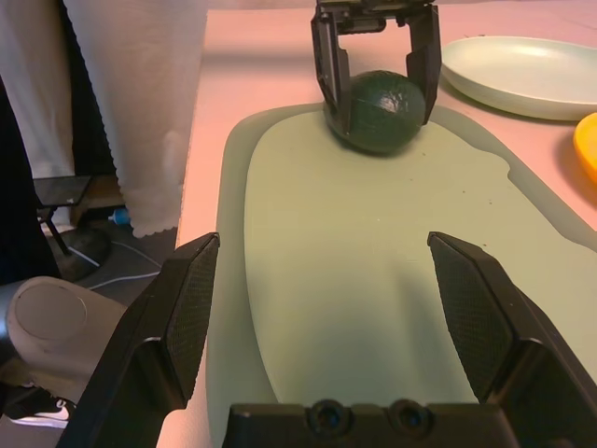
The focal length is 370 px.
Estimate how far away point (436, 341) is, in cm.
17.4
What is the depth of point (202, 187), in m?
0.268
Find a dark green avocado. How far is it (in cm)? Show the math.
Position in the image: (386, 102)
Edge pixels: (349, 143), (408, 80)
Apparent size = sqrt((408 - 349)**2 + (143 - 80)**2) = 86 px
True size ~ 6.2 cm
Distance = focal length * true size / apparent size = 370 * 6.2 / 86 = 26.7 cm
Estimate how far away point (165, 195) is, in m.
1.210
